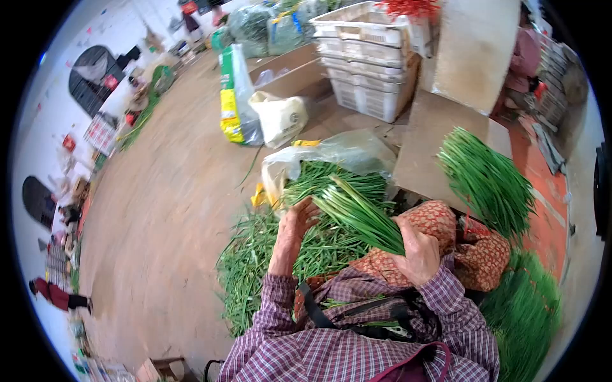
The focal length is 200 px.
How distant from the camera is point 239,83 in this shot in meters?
0.893

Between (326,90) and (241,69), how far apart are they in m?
0.564

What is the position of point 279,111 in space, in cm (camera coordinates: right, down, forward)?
(-16.2, -40.8, 91.9)

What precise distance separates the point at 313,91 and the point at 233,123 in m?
0.552

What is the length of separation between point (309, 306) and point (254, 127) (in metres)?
1.011

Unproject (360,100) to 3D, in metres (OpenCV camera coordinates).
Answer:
(0.282, -0.523, 1.008)

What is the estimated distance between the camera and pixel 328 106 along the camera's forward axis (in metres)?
1.166

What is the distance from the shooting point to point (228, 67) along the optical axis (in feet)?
2.752

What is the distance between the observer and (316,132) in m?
1.134

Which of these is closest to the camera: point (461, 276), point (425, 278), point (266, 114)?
point (425, 278)

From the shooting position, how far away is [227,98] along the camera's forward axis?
36.56 inches

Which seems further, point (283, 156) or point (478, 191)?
point (283, 156)

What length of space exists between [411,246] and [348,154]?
1.457 feet

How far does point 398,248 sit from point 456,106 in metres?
0.616

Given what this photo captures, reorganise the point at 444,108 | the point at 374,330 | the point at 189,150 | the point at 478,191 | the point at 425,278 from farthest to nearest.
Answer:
the point at 189,150 > the point at 444,108 > the point at 478,191 > the point at 374,330 > the point at 425,278

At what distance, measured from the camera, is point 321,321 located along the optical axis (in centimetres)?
35.4

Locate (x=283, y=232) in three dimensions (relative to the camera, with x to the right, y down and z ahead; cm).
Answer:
(-5.6, 8.2, 38.9)

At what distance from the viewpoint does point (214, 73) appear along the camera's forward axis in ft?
6.684

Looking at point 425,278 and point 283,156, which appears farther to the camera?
point 283,156

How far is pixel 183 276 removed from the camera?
91.4 centimetres

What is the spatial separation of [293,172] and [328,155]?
8.00 inches

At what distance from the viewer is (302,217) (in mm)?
439
